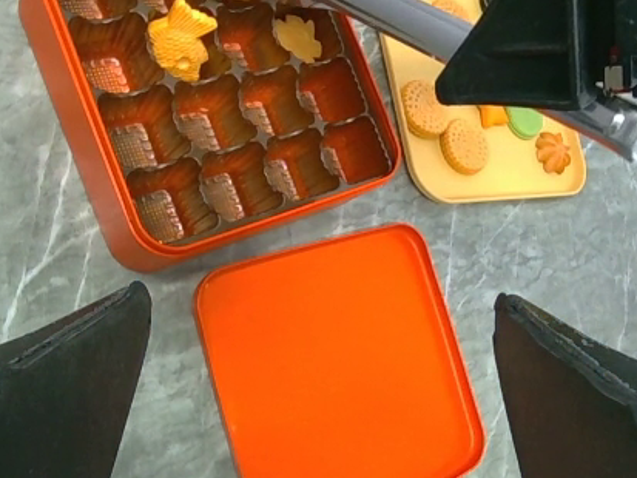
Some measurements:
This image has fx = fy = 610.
Could you tell me how far apart the glossy flat lid seen at (338, 398) and the ribbed orange-red box seen at (53, 59) really are?
Options: 5.3 centimetres | 15.4 centimetres | 26.4 centimetres | 9.0 centimetres
26.4 centimetres
How far is the ribbed orange-red box seen at (53, 59) from me, looking through this camera?
Options: 32.3 centimetres | 20.3 centimetres | 82.0 centimetres | 51.5 centimetres
32.3 centimetres
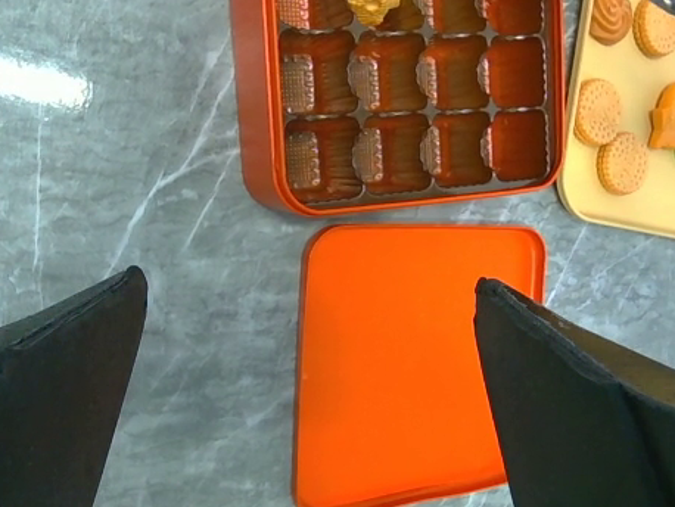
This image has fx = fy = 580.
Could you tell me how far apart the orange-red gridded box seen at (248, 39) and the flat orange-red lid seen at (414, 370) really are?
Options: 65.2 centimetres | 38.9 centimetres | 13.9 centimetres | 23.2 centimetres
23.2 centimetres
How far is the orange-red gridded box seen at (248, 39) from me, looking through this camera?
Options: 14.8 centimetres | 28.4 centimetres | 7.7 centimetres | 54.5 centimetres
28.4 centimetres
